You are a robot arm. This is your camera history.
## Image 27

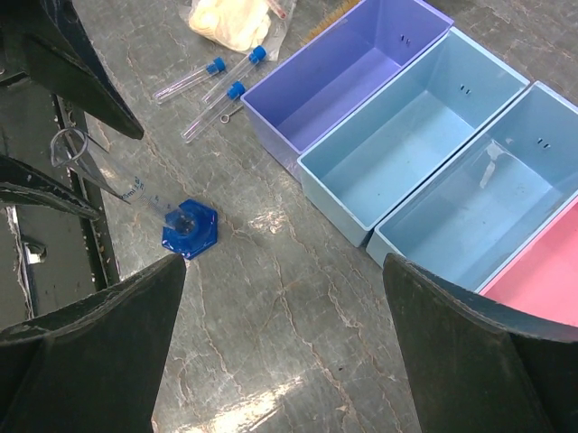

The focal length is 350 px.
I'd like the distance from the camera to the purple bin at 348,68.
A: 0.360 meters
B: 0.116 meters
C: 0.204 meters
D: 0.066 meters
A
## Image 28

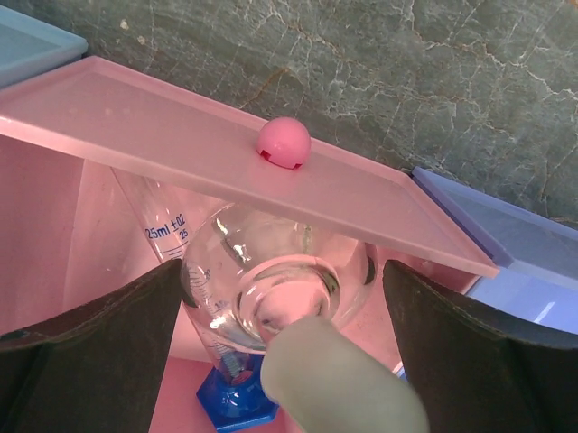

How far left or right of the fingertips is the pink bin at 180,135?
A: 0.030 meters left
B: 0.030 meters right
A
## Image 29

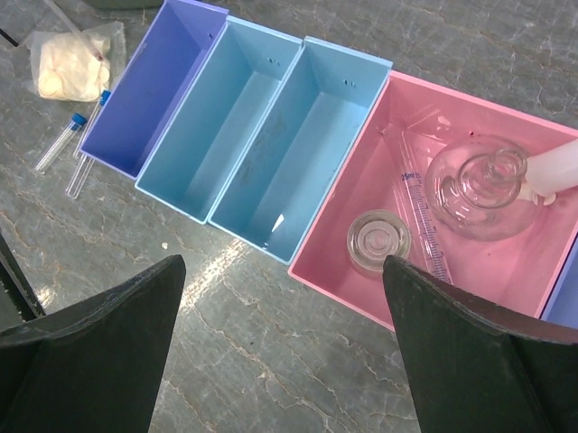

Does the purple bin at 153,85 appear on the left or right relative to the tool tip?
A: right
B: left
B
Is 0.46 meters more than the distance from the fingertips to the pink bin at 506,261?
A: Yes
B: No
A
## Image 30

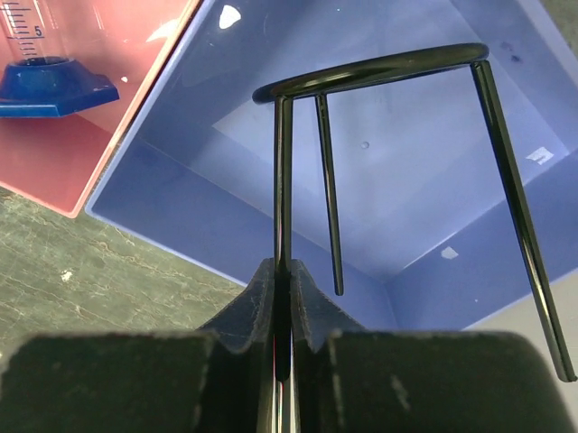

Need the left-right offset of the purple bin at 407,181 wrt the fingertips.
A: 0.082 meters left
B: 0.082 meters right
B
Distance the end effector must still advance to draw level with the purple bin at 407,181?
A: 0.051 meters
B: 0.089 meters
B
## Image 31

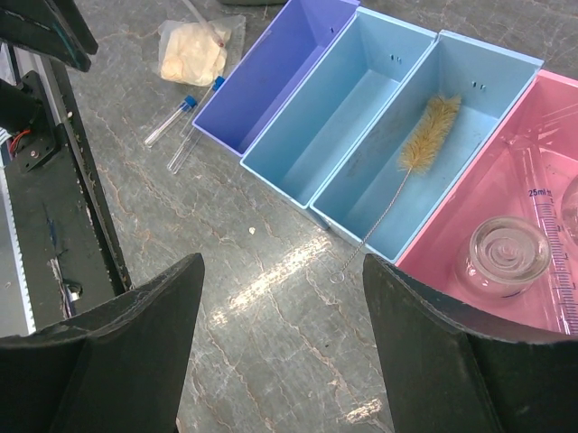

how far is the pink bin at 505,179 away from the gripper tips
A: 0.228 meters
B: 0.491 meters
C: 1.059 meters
A
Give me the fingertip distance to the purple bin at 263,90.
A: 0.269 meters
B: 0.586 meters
A
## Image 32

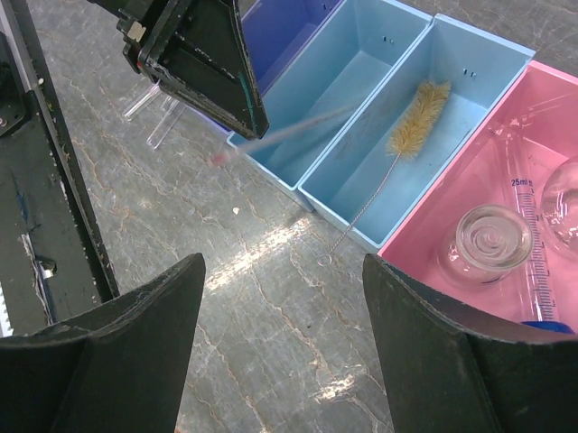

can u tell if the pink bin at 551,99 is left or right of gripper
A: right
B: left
A
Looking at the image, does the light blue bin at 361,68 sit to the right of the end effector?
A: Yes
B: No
A
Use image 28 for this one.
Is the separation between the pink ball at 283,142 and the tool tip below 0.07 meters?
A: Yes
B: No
A
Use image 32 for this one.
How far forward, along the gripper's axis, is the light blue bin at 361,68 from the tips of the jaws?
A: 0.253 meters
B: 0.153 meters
A
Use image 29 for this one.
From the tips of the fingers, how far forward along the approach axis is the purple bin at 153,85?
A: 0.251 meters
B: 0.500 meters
A
